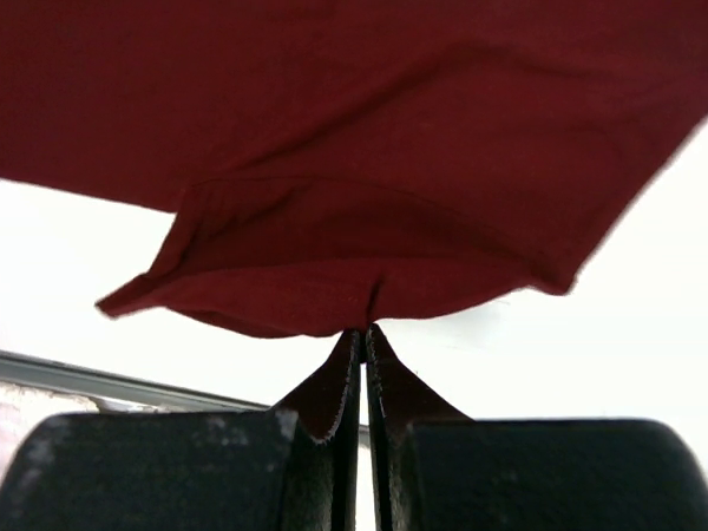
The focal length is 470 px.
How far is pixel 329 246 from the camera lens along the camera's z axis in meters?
0.26

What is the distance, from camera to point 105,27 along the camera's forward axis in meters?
0.26

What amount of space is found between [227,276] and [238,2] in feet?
0.47

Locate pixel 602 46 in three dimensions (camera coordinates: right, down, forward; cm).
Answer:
(12.2, -10.8, 22.3)

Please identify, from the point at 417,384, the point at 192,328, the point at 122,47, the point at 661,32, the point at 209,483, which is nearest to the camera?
the point at 209,483

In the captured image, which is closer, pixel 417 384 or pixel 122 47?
pixel 417 384

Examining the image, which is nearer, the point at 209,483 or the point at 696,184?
the point at 209,483

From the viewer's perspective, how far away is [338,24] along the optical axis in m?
0.24

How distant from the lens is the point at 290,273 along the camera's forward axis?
0.831ft

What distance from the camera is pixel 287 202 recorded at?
0.26 meters

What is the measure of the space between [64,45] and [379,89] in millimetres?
178

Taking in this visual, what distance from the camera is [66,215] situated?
0.29m

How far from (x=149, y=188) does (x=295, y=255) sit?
0.10 metres

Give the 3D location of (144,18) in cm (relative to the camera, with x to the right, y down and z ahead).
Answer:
(-11.2, -13.2, 25.0)

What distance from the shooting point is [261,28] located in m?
0.24

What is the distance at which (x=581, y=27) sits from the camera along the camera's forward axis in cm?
22.3

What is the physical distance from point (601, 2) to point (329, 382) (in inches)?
9.10

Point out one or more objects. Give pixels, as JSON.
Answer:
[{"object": "maroon cloth", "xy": [372, 253]}]
